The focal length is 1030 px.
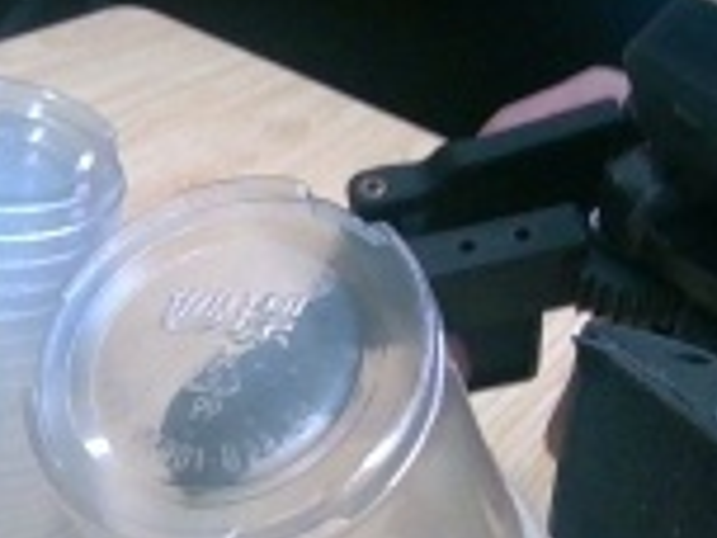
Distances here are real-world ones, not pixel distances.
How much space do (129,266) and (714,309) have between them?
101mm

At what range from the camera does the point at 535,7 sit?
1145 millimetres

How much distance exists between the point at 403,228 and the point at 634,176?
42 mm

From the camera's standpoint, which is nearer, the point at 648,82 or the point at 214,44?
the point at 648,82

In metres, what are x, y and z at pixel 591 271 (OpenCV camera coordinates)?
(0.041, 0.001, 0.197)

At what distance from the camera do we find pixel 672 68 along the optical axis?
0.169m

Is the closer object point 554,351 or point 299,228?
point 299,228

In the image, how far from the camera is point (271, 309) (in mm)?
126

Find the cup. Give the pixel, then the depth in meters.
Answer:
(275, 479), 0.110 meters

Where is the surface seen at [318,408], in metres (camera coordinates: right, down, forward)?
(-0.005, 0.016, 0.116)

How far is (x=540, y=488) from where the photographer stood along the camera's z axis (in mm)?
420

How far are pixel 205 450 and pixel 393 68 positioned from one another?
1.179 metres

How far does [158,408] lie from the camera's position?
119 millimetres

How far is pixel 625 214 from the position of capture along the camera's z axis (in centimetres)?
19.3

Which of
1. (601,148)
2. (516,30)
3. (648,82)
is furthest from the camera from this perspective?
(516,30)

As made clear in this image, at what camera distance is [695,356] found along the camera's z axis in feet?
0.324

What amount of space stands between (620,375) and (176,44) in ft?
2.157

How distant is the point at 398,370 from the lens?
11.8 cm
